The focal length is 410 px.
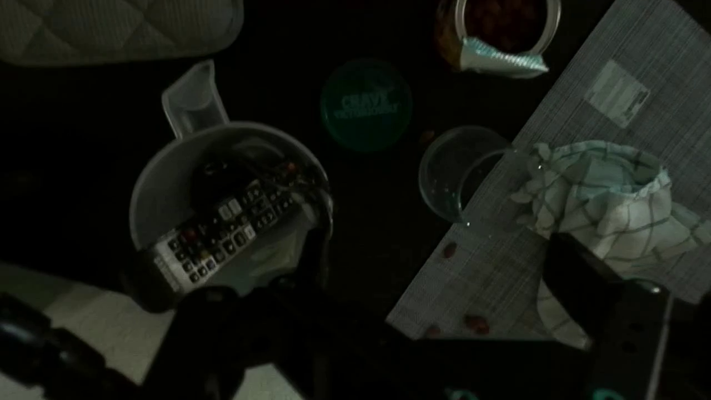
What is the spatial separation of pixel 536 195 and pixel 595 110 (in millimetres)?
105

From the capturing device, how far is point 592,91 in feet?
1.317

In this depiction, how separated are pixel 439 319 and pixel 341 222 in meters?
0.156

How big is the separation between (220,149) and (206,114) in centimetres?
7.7

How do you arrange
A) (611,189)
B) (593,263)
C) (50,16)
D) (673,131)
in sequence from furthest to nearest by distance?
(673,131)
(611,189)
(50,16)
(593,263)

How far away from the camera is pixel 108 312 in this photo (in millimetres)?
372

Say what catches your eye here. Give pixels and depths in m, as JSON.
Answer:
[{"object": "cup", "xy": [158, 189], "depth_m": 0.273}, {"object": "green lid", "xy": [366, 106], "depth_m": 0.372}]

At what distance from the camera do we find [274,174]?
320 mm

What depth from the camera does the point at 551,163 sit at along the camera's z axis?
40.3 centimetres

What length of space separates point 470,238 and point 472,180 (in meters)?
0.062

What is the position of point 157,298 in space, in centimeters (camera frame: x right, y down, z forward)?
(-12.4, 6.0, 25.1)

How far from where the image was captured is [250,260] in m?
0.322

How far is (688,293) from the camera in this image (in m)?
0.479

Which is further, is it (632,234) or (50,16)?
(632,234)

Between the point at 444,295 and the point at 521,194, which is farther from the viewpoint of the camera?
the point at 444,295

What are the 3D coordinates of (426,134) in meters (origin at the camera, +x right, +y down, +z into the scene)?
(0.064, -0.064, 0.388)

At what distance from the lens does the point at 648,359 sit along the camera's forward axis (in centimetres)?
8.1

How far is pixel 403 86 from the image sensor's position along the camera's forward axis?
373 millimetres
